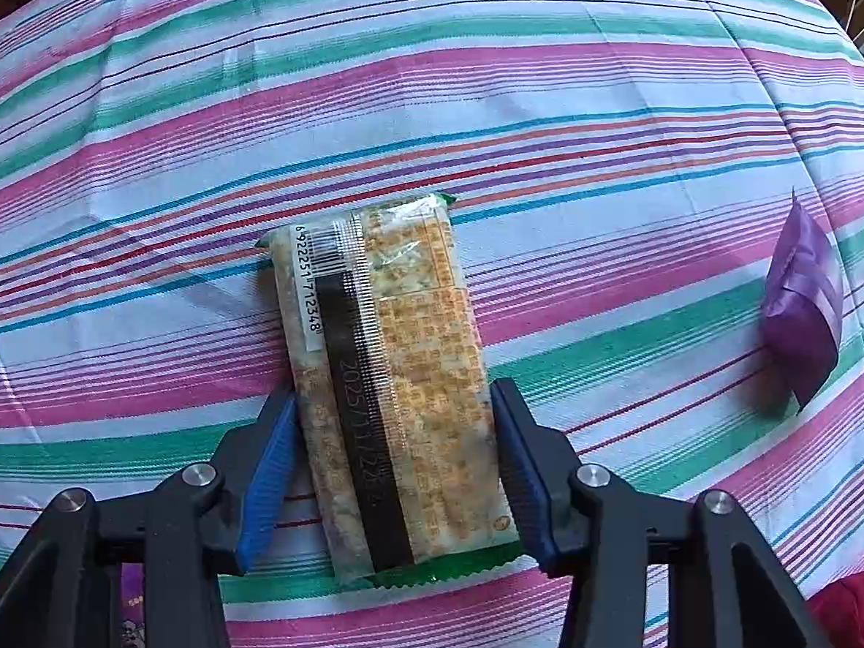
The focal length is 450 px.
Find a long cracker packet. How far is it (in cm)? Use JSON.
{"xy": [375, 307], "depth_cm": 11.5}
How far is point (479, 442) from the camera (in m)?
0.102
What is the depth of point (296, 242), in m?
0.123
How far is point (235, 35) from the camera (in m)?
0.174
